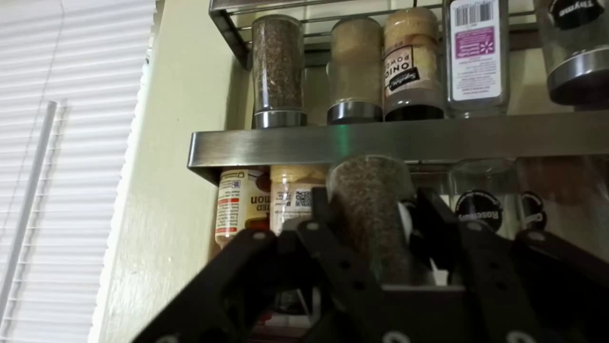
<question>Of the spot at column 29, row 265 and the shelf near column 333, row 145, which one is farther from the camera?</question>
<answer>spot at column 29, row 265</answer>
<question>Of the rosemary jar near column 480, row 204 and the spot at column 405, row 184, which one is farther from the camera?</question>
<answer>rosemary jar near column 480, row 204</answer>
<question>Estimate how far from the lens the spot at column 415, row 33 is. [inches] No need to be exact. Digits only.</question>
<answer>10</answer>
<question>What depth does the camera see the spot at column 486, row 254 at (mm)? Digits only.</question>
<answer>101</answer>
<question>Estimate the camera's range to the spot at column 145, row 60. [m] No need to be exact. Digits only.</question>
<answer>0.48</answer>
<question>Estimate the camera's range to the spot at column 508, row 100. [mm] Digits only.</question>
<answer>238</answer>
